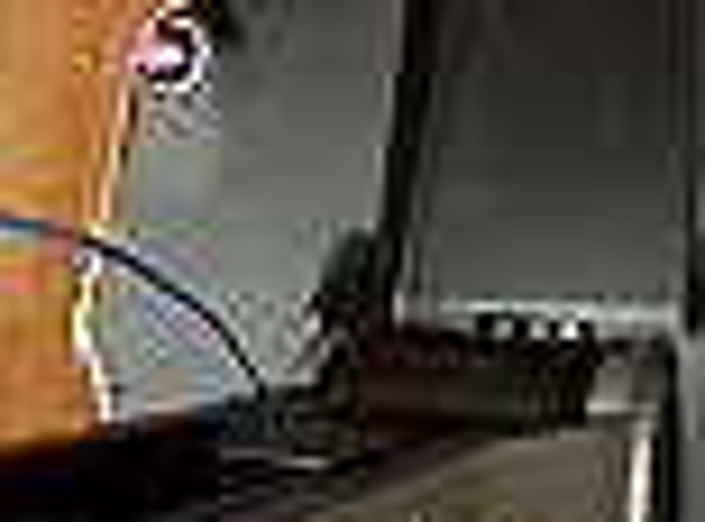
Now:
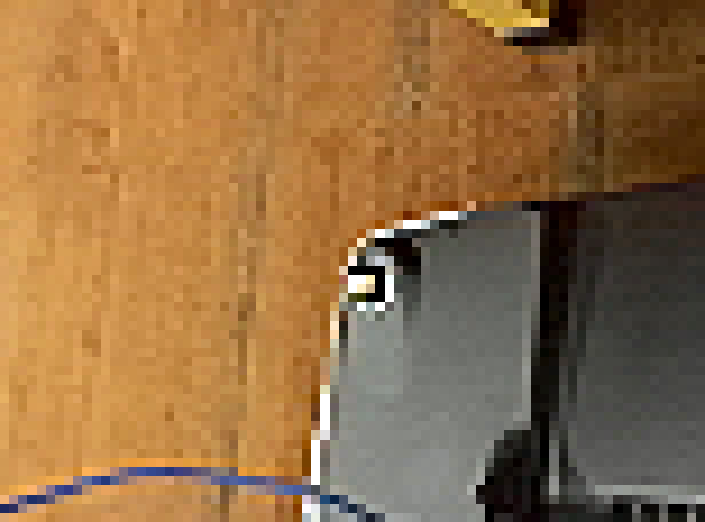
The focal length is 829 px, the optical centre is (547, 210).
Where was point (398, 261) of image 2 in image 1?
[213, 31]
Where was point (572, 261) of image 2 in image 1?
[439, 42]
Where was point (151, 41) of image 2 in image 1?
out of view
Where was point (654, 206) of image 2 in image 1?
out of view
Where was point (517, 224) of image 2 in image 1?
out of view
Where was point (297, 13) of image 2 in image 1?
out of view
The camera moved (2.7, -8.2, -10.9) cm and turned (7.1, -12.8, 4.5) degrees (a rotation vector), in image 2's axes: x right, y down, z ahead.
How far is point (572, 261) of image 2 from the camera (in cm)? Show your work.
Same point in image 1: (439, 42)
Lens distortion: small
Without the rotation = (439, 42) rotated by (-7.1, 12.8, -4.5) degrees = (617, 149)
Parallax in y = 149 - 261 = -112 px
Pixels from centre = 149 - 210 = -61 px
Depth = (focal length × move down - pixels from centre × move ahead) / parallax = (829 × (-8.2) - (-61) × (-10.9)) / (-112) = (-6797.8 - 664.9) / (-112) = -7462.7 / (-112) = 66.6 cm
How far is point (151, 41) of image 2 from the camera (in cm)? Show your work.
Same point in image 1: out of view, so can't triangulate
Depth ≈ 157.3 cm
